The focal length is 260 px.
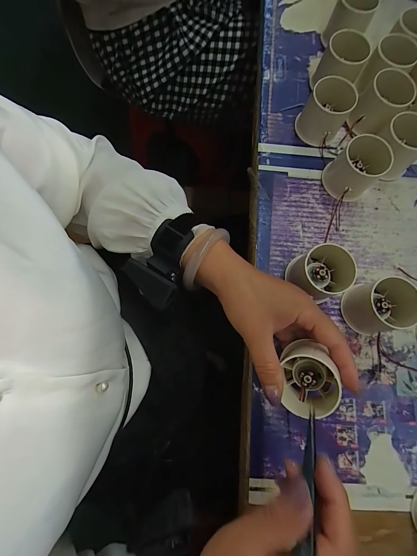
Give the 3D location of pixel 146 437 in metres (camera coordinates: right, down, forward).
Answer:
(-0.072, 0.186, 0.308)

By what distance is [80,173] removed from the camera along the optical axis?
0.268 metres

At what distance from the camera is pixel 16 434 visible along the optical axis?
0.546 feet

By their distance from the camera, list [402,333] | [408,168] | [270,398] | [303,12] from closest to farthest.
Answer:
[270,398] → [402,333] → [408,168] → [303,12]

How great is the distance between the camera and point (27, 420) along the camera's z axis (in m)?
0.172

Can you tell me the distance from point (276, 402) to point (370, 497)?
157mm

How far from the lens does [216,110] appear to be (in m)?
0.567

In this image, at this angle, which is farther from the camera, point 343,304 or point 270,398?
point 343,304

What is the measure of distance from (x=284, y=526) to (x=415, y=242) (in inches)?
12.55

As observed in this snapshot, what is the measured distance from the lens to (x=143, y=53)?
0.488m

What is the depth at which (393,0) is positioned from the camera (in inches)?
15.81

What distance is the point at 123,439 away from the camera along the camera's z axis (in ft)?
0.967

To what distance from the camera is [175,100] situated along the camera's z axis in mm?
545

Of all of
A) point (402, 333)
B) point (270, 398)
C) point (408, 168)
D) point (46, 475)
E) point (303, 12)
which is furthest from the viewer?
point (303, 12)

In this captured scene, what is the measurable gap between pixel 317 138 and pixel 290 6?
233mm

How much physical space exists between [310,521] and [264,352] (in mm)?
101

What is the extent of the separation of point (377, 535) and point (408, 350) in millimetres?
177

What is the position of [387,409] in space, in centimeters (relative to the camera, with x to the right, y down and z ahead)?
(18.5, 13.5, 27.3)

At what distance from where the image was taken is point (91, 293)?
21.2cm

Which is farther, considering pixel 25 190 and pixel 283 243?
pixel 283 243

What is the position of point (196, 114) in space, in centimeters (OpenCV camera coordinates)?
(-2.7, -35.7, 57.9)

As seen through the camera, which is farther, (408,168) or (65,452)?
(408,168)

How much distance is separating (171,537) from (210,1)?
77.3 centimetres
